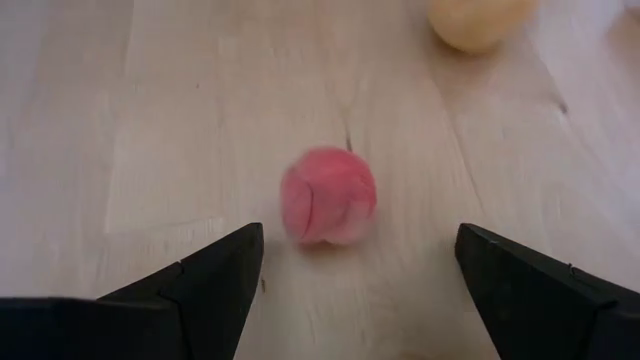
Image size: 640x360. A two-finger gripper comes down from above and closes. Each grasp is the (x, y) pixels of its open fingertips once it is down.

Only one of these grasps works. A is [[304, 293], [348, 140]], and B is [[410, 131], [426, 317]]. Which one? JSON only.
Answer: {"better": "A", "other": "misses"}

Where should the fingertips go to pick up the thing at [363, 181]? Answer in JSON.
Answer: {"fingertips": [[255, 210], [406, 206]]}

